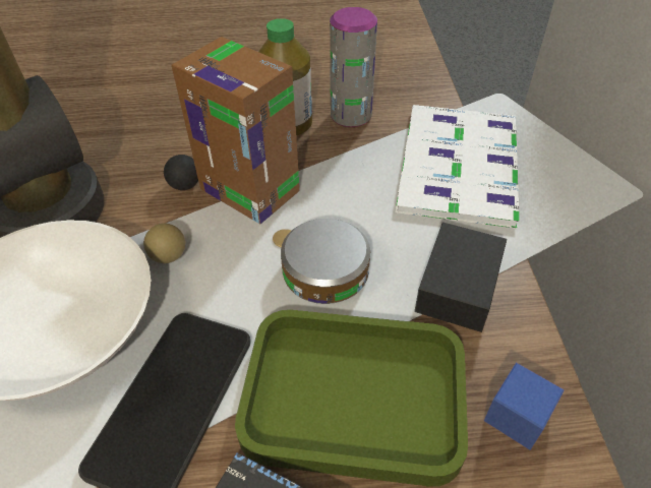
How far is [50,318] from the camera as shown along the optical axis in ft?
1.72

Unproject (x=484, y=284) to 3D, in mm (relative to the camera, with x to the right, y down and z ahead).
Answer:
(140, 35, 504)

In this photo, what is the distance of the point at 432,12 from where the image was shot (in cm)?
263.0

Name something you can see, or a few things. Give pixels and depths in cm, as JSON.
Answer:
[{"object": "tray", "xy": [355, 398], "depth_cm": 46.9}, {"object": "can", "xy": [352, 65], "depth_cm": 64.9}, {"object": "phone", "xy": [167, 407], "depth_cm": 46.0}, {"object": "box", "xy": [461, 277], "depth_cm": 50.9}]

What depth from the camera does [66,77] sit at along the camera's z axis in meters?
0.80

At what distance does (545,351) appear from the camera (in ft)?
1.64

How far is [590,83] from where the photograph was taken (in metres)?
1.02

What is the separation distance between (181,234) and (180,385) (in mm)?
155

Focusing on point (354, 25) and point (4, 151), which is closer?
point (4, 151)

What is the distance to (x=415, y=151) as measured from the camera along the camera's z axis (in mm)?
666

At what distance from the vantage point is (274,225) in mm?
605

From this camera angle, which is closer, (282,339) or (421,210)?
(282,339)

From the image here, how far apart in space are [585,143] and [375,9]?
46.1cm

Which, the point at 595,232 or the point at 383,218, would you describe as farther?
the point at 595,232

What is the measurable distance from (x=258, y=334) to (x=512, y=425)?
0.21 meters

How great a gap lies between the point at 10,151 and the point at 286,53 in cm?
29.9

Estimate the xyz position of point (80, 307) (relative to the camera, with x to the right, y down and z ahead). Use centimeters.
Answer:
(-22.8, 5.9, 53.2)

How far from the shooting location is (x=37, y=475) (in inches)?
17.04
